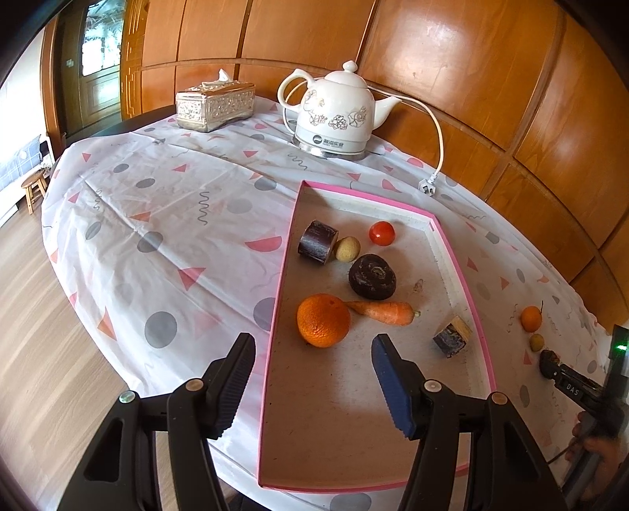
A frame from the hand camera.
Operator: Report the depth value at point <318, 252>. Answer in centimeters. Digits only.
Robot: 20.8
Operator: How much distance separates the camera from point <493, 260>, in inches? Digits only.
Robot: 12.9
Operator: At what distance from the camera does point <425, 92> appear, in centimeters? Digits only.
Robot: 35.3
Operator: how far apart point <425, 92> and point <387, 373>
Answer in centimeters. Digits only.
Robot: 53.3
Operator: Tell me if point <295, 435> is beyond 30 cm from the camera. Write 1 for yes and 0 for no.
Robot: 0
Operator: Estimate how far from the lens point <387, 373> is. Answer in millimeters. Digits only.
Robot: 91
